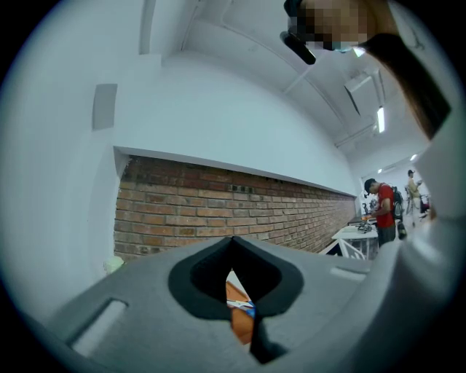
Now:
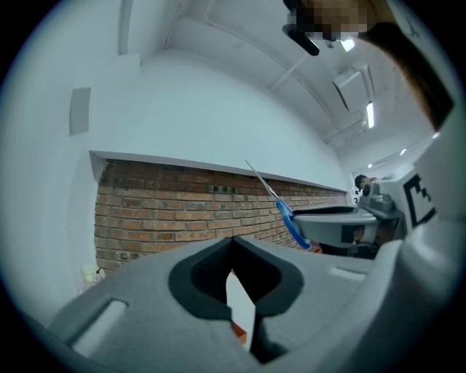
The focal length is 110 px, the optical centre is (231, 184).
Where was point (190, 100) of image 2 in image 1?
[211, 103]
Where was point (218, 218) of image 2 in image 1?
[236, 216]
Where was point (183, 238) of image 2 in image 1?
[204, 234]
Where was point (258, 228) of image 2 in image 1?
[272, 227]
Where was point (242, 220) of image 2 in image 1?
[257, 219]
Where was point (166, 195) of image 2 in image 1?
[189, 192]
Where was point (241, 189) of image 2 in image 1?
[257, 190]
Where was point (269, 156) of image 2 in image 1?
[284, 159]
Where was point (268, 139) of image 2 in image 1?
[283, 142]
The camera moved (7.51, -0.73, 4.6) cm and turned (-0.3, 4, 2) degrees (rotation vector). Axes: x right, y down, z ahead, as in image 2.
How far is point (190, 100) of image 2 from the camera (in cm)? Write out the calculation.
In image 1: (211, 103)
Lens distortion: too large to triangulate
Depth by eye ≈ 64.7 cm
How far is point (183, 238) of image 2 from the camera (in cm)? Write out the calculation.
In image 1: (204, 234)
Lens distortion: too large to triangulate
Depth by eye ≈ 55.4 cm
